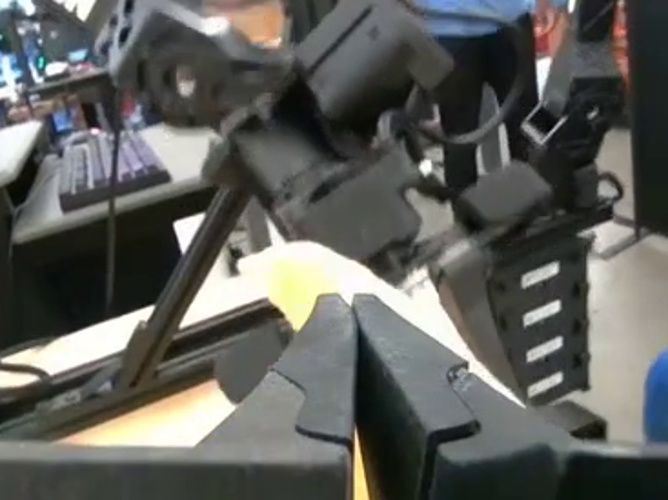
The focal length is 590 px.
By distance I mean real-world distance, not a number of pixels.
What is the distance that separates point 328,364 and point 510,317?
21.15 inches

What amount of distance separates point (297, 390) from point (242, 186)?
0.27m

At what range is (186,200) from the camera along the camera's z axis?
2.638 feet

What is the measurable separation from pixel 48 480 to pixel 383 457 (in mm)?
57

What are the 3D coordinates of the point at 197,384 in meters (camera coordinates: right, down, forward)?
(-0.112, 0.109, 0.478)

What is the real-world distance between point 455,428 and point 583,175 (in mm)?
584

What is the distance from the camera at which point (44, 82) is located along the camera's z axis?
283.8cm

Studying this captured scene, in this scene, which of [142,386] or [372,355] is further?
[142,386]

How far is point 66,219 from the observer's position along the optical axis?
0.76 m

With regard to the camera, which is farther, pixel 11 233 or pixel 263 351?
pixel 11 233

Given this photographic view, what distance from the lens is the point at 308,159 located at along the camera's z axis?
0.31 m

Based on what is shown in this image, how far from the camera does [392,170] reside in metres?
0.27

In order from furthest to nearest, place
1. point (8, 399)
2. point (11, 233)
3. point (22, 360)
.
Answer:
point (11, 233)
point (22, 360)
point (8, 399)

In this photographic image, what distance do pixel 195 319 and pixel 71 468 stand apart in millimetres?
518

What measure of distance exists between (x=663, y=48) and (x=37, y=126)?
5.984 feet

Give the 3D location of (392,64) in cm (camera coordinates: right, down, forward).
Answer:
(2.8, -9.1, 28.9)

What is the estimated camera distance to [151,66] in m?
0.29

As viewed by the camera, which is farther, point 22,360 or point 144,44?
point 22,360

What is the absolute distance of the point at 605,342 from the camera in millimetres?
1739

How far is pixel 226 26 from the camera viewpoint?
30.3 centimetres

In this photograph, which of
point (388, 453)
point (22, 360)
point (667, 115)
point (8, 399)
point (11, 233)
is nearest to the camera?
point (388, 453)

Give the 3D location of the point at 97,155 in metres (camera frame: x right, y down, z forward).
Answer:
(-0.409, -0.163, 0.986)

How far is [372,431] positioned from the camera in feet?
0.28
